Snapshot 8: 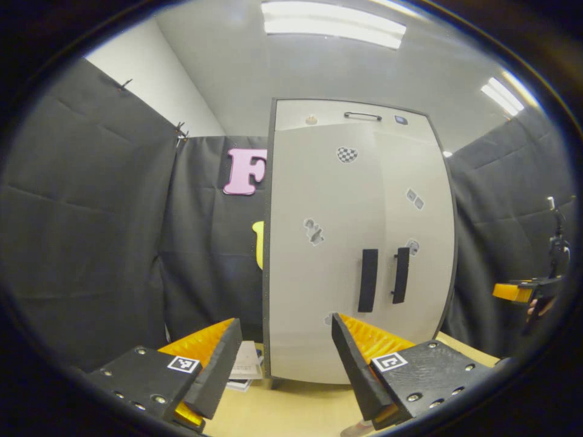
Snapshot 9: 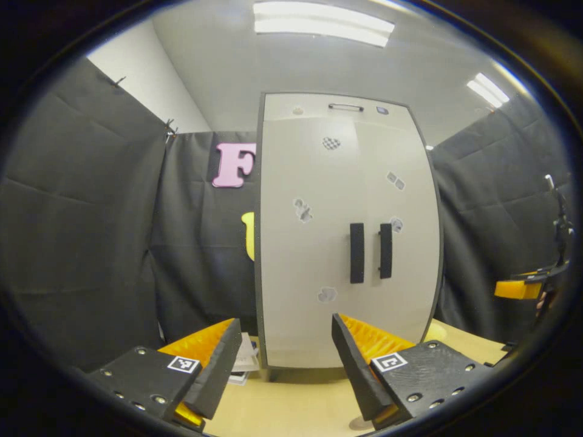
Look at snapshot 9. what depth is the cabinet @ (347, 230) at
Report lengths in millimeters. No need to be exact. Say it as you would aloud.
four hundred forty-nine millimetres

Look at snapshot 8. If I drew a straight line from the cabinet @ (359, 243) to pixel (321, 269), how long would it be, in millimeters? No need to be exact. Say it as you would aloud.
one hundred seventeen millimetres

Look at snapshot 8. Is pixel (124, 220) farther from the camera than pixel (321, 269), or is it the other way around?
pixel (124, 220)

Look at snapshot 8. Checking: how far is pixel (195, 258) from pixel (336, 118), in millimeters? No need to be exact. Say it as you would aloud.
nine hundred seventy-one millimetres

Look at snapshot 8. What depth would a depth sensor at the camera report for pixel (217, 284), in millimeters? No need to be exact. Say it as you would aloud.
nine hundred thirteen millimetres

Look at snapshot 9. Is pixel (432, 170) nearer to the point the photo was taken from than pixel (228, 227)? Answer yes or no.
yes

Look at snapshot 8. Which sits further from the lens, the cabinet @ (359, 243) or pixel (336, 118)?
pixel (336, 118)

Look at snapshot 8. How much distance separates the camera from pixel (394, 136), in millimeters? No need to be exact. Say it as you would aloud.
four hundred eighty-eight millimetres

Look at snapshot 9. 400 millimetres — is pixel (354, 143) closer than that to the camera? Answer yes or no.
no

